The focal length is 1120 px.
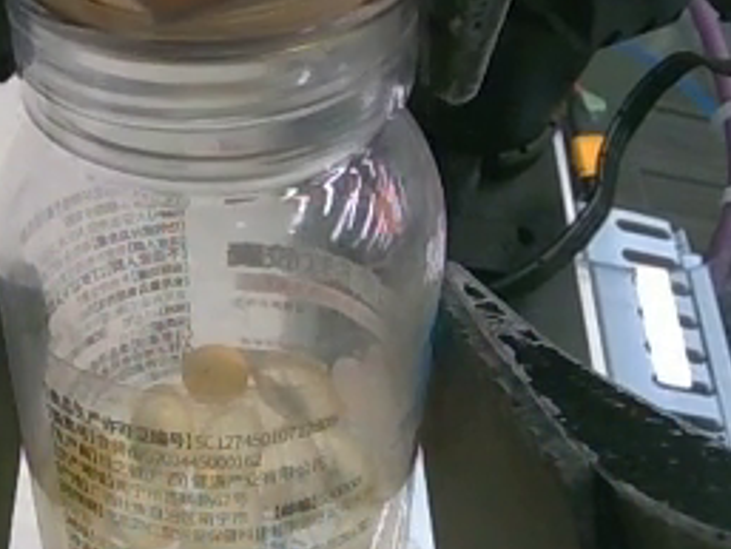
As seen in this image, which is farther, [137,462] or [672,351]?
[672,351]

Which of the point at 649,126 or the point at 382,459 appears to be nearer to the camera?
the point at 382,459

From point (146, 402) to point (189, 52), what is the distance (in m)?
0.038

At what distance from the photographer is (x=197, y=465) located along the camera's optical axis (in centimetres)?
11.5

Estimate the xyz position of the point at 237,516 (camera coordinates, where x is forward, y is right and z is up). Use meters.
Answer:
(0.120, -0.014, -0.025)

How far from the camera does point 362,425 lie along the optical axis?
4.77 inches

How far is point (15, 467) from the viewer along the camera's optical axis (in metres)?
0.130

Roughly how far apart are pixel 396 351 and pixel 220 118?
0.038 meters

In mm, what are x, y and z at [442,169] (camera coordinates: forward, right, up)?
(315, 21, 30)

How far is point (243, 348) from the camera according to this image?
0.356ft

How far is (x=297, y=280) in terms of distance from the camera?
10.7 cm

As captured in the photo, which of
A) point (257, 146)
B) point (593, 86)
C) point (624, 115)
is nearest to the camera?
point (257, 146)

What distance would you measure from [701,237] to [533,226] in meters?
0.062

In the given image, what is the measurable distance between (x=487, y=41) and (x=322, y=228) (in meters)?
0.024

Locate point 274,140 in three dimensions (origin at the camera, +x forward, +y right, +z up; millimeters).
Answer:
(97, -8, 12)

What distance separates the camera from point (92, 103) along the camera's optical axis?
0.306ft

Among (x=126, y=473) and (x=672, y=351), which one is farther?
(x=672, y=351)

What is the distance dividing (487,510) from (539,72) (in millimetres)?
197

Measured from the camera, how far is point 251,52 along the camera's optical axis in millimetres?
90

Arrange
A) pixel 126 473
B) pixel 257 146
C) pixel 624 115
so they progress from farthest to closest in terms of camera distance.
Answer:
pixel 624 115 → pixel 126 473 → pixel 257 146

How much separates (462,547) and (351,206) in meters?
0.038

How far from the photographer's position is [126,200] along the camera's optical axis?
0.101 m

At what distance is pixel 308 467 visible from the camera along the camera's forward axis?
11.9cm
